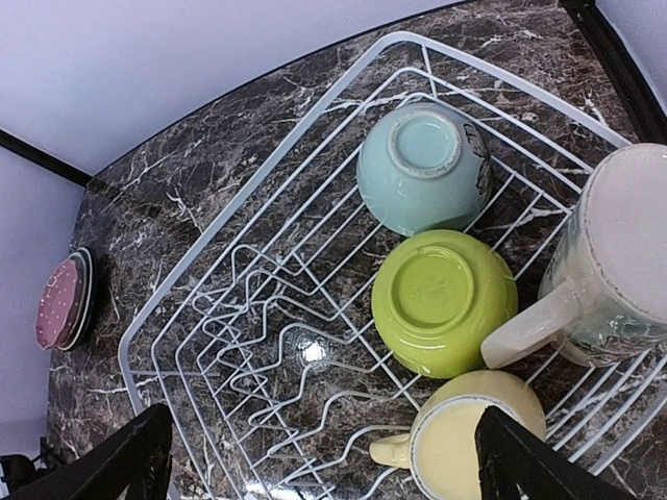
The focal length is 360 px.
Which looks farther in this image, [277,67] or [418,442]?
[277,67]

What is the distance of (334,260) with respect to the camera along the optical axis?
35.5cm

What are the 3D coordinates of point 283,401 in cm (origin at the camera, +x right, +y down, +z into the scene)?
(-4.0, 15.0, 33.3)

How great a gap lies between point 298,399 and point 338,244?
159 mm

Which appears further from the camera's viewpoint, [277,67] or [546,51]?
[277,67]

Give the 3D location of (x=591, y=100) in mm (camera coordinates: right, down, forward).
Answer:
(263, -148, 261)

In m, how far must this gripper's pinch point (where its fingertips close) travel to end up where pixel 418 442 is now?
0.075

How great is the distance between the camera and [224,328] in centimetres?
40.2

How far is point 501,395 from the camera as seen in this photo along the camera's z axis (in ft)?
0.452

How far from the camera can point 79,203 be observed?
2.763 feet

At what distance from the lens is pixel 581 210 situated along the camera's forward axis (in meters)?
0.112

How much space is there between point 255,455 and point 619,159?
1.260ft

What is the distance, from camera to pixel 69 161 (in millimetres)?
794

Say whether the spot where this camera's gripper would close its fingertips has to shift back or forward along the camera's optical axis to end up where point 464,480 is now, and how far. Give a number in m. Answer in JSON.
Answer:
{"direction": "forward", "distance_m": 0.033}

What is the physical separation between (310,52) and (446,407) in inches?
21.32

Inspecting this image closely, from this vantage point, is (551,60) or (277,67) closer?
(551,60)

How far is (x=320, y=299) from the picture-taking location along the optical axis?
34.9cm

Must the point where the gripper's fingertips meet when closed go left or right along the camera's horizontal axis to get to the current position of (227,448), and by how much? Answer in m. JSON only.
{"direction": "left", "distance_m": 0.107}

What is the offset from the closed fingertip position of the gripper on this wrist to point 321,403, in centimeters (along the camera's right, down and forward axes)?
(-0.3, 9.0, 21.9)

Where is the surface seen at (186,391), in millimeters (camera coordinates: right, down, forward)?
(-172, 175, 401)

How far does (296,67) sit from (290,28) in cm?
6.4

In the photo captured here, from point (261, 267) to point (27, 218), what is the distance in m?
0.769

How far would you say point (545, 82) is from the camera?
291mm

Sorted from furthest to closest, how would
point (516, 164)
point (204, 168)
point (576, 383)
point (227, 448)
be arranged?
point (204, 168)
point (227, 448)
point (516, 164)
point (576, 383)

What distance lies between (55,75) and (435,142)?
71.6 centimetres

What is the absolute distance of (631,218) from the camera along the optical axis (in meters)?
0.097

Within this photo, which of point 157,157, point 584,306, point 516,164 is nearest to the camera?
point 584,306
